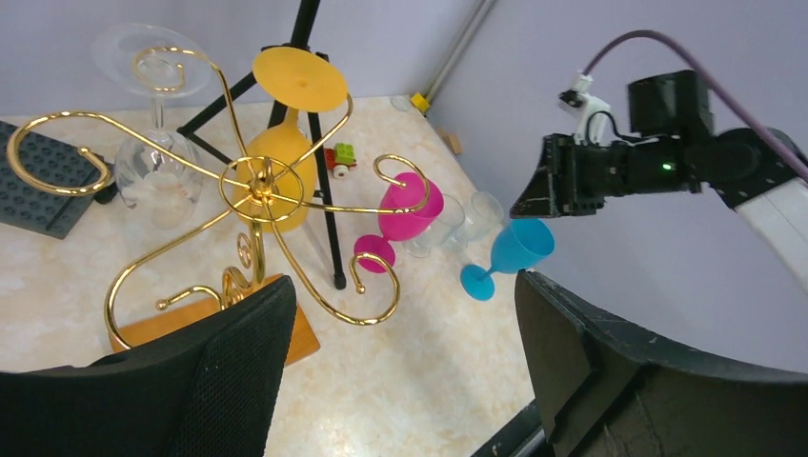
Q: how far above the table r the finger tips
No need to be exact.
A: ~439 millimetres
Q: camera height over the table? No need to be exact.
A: ~556 millimetres
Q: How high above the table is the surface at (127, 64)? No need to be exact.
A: ~341 millimetres
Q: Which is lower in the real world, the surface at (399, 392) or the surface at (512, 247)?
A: the surface at (399, 392)
